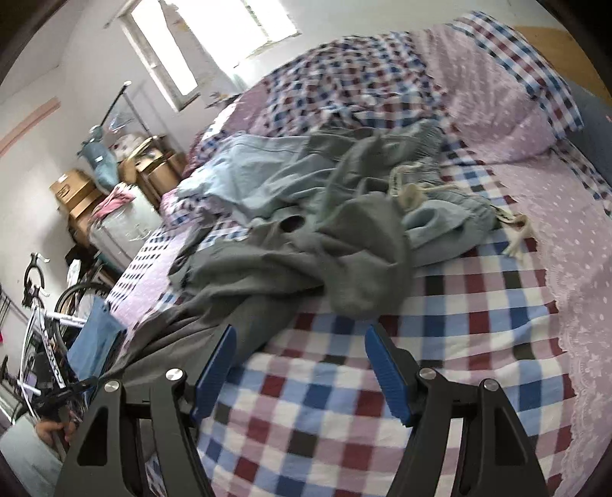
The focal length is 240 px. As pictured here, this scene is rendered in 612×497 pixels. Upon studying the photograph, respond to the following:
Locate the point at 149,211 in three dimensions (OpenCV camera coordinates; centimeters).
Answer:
(-99.3, -34.4, 127.0)

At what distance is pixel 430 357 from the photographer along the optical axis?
18.8 cm

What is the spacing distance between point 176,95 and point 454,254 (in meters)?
1.77

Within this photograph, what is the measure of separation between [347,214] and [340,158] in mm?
285

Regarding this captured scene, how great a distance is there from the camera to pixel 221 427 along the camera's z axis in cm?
19.7

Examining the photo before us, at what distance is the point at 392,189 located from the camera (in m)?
0.31

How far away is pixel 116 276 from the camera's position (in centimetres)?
141.8

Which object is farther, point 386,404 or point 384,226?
point 384,226

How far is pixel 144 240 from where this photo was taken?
4.022 feet

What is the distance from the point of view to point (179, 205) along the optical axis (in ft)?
2.48

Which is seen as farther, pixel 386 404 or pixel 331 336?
pixel 331 336

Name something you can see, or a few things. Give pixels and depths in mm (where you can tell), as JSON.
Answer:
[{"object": "cream drawstring", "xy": [413, 195], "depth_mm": 289}, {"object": "bed stand cardboard boxes", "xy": [77, 195]}, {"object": "crumpled grey garment", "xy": [306, 264], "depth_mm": 252}, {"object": "dark blue cushion", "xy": [593, 126]}, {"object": "white case", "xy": [122, 233], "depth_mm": 1098}, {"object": "pillow", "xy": [497, 96]}]

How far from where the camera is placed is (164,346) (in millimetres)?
312

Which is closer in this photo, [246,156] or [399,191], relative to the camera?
[399,191]

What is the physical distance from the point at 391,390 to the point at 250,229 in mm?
464

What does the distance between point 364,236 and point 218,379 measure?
0.622ft

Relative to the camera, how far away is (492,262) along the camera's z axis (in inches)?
8.17

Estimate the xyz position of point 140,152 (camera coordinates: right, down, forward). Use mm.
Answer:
(-1063, -739, 1141)
